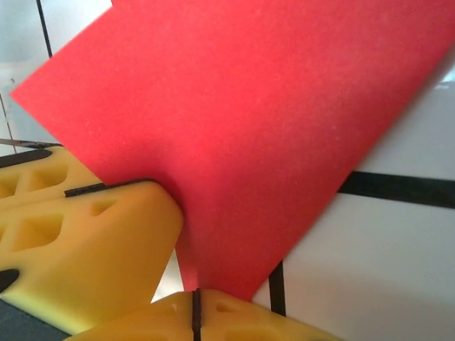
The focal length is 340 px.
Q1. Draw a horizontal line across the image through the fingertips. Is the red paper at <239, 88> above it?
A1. yep

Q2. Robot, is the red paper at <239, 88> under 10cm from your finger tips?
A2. yep

